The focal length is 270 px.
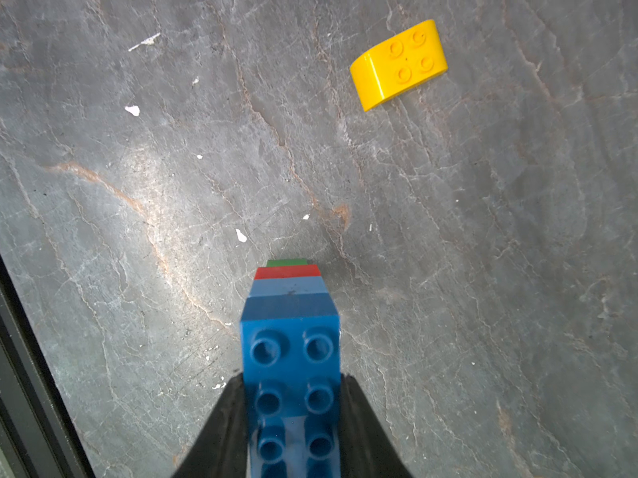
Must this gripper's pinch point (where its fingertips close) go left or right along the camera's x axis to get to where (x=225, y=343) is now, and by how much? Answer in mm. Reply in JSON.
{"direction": "left", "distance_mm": 71}

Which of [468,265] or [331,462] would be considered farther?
[468,265]

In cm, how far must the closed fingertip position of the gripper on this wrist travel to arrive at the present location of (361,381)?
17.0

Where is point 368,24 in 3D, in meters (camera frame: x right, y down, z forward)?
(0.035, -0.145, 0.198)

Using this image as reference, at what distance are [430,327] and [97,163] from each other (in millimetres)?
297

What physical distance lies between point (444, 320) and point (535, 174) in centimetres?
13.1

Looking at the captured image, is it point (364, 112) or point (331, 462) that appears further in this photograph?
point (364, 112)

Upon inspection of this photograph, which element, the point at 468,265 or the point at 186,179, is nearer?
the point at 186,179

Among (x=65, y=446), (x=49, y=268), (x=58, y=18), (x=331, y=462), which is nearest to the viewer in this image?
(x=331, y=462)

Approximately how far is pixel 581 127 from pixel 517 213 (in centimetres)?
7.6

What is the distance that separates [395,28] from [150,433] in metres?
0.37

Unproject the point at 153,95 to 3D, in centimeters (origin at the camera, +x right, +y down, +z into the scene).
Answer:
(-12.2, -9.8, 18.5)

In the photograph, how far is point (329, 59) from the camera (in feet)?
0.65

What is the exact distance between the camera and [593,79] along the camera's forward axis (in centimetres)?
22.6

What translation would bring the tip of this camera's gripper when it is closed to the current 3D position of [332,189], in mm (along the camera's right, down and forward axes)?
(19, -87, 118)

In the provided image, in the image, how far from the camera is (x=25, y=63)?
0.17m

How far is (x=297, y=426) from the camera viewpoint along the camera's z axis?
0.09m

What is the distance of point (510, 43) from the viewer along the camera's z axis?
8.41 inches

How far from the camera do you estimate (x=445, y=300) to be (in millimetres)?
241

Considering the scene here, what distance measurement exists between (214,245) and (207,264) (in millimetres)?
16

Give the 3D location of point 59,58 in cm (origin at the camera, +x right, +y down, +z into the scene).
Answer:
(-18.5, -12.0, 17.2)

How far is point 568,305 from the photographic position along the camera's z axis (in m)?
0.26

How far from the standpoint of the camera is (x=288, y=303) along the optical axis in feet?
0.31

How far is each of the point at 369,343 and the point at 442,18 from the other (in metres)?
0.24

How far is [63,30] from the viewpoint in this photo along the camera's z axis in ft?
0.56

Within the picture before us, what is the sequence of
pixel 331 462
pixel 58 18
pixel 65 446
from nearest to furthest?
1. pixel 331 462
2. pixel 58 18
3. pixel 65 446

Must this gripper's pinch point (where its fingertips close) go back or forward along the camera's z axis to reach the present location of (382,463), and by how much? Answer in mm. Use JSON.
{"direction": "back", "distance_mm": 34}
